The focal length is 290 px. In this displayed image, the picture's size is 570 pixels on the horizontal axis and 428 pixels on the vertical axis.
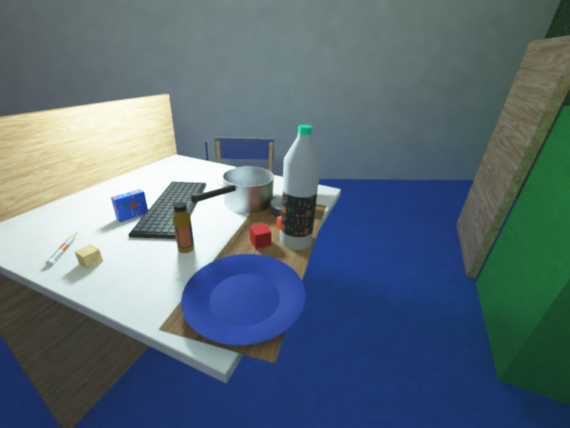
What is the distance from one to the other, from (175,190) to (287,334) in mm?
1075

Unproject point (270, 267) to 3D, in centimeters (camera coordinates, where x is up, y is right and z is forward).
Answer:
(-12.6, -3.4, 67.7)

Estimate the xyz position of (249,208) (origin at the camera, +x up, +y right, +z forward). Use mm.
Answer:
(17, -113, 912)

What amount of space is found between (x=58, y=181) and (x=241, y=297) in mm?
761

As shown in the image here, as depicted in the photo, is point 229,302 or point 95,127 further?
point 95,127

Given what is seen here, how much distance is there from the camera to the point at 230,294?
0.61 metres

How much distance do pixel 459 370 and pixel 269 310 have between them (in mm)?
1460

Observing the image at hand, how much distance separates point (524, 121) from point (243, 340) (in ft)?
7.21

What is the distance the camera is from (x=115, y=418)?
1.24 metres

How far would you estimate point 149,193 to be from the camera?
1.01m

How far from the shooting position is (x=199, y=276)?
0.63 metres

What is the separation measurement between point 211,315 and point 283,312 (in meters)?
0.14

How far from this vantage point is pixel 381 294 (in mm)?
1960

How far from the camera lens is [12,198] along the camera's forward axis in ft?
2.69

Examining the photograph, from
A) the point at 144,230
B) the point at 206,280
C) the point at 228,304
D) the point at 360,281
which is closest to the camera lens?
the point at 228,304

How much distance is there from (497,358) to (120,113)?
6.948 ft

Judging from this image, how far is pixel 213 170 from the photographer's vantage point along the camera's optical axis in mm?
1230

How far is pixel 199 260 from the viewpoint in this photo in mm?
711

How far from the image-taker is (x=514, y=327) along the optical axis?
56.86 inches

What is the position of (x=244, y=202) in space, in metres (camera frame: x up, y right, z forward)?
(0.034, -0.125, 0.900)

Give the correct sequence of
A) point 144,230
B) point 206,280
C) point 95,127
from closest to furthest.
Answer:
point 206,280, point 144,230, point 95,127

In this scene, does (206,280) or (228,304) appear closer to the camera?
(228,304)
